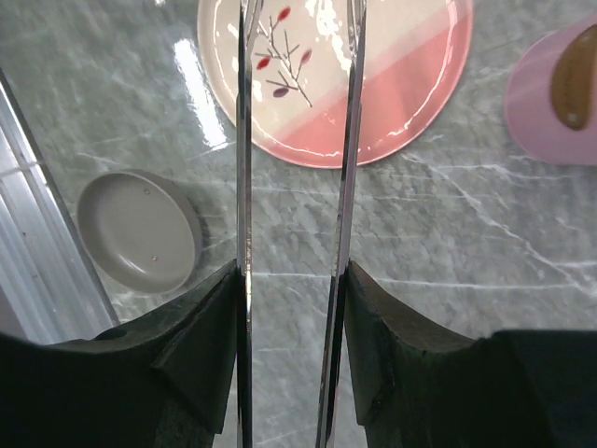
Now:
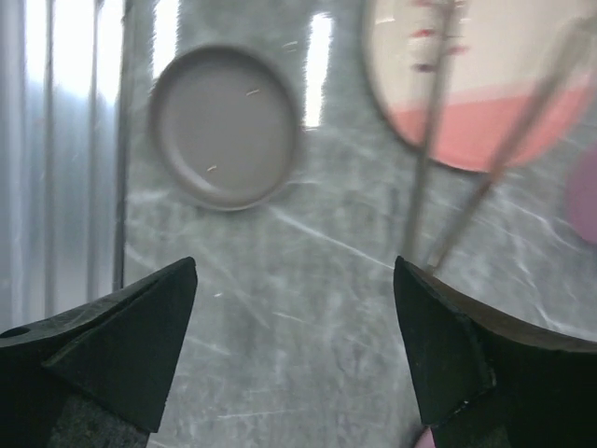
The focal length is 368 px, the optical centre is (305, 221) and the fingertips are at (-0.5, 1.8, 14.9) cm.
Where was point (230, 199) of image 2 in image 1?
[177, 277]
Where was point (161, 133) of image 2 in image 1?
[107, 249]
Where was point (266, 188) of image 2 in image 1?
[193, 259]
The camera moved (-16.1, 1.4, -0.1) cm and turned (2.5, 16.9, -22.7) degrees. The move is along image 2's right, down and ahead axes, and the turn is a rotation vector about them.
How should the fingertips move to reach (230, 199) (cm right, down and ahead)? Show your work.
In image 1: (177, 277)
Lens distortion: small
Corrected for the turn = (177, 277) rotated by (-2.5, -16.9, 22.7) degrees = (20, 217)
Disparity in x = 20 − 230 = -210 px
Pixels from centre = 20 − 305 = -285 px
Depth = (focal length × move right − pixels from centre × move ahead) ÷ disparity = (368 × (-16.1) − (-285) × (-0.1)) ÷ (-210) = (-5924.8 − 28.5) ÷ (-210) = -5953.3 ÷ (-210) = 28.3 cm
Right of the camera = (x − centre x) × depth ÷ focal length = (230 − 305) × 28.3 ÷ 368 = -5.8 cm
Down from the camera = (y − centre y) × depth ÷ focal length = (199 − 221) × 28.3 ÷ 368 = -1.7 cm
Offset = (right, down, depth) − fingertips = (-5.8, -1.7, 28.3) − (-0.5, 1.8, 14.9) = (-5.3, -3.5, 13.4) cm
Is that point where the fingertips would close? no
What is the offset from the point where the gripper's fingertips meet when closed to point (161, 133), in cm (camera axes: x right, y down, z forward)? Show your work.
In image 1: (107, 249)
Lens distortion: small
Corrected for the turn = (107, 249) rotated by (-2.5, -16.9, 22.7) degrees = (-60, 151)
Disparity in x = -60 − 161 = -221 px
Pixels from centre = -60 − 305 = -365 px
Depth = (focal length × move right − pixels from centre × move ahead) ÷ disparity = (368 × (-16.1) − (-365) × (-0.1)) ÷ (-221) = (-5924.8 − 36.5) ÷ (-221) = -5961.3 ÷ (-221) = 27.0 cm
Right of the camera = (x − centre x) × depth ÷ focal length = (161 − 305) × 27.0 ÷ 368 = -10.6 cm
Down from the camera = (y − centre y) × depth ÷ focal length = (133 − 221) × 27.0 ÷ 368 = -6.5 cm
Offset = (right, down, depth) − fingertips = (-10.6, -6.5, 27.0) − (-0.5, 1.8, 14.9) = (-10.1, -8.3, 12.1) cm
Is that point where the fingertips would close? no
